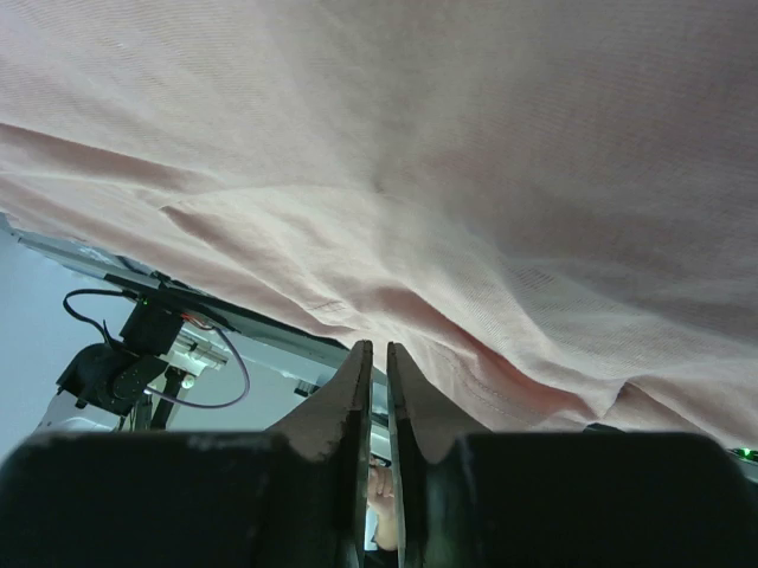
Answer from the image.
Distance from the claw tips to the cloth at <503, 188> is estimated at 80 mm.
